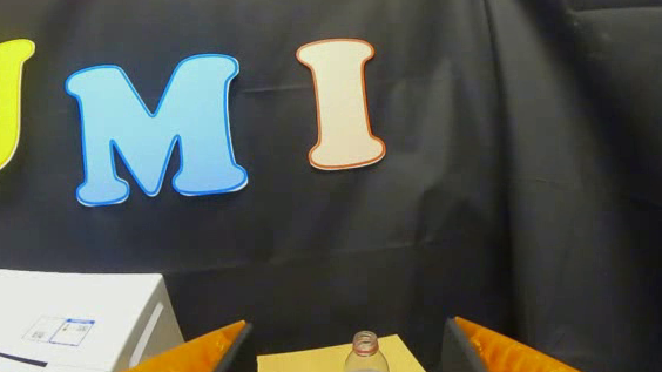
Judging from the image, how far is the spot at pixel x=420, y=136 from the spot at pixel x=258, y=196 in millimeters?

353

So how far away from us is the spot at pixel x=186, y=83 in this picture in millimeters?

634

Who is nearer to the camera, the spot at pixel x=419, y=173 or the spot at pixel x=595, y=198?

spot at pixel x=595, y=198

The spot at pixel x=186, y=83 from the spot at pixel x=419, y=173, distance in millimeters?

500

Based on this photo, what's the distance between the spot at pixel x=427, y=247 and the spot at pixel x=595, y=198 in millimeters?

365

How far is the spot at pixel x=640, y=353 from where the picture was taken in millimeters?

455

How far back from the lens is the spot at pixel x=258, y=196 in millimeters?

691

